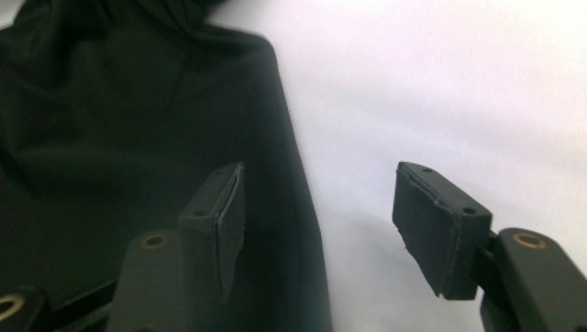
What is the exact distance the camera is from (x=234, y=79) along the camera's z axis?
0.605 ft

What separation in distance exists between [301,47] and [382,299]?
0.151 meters

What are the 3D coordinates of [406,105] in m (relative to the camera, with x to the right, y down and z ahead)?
(0.061, -0.032, 0.161)

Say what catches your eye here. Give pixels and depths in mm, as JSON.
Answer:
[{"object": "black cloth", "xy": [125, 125], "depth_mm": 185}]

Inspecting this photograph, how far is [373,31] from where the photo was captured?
7.55 inches

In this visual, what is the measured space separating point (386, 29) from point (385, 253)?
14.1cm

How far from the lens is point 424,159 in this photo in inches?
5.70

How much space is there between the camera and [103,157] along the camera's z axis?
0.577 ft

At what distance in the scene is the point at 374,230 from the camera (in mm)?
132

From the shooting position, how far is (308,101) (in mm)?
172

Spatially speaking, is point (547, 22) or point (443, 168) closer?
point (443, 168)

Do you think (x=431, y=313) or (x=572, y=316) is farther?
(x=431, y=313)

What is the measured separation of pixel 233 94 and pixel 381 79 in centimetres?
8.7

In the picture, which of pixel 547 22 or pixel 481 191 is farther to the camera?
pixel 547 22

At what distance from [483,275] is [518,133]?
10.9cm

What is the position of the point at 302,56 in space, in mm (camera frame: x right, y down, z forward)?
(6, -69, 189)

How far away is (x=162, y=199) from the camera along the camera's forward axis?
0.527ft

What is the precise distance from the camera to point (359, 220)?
0.444 feet
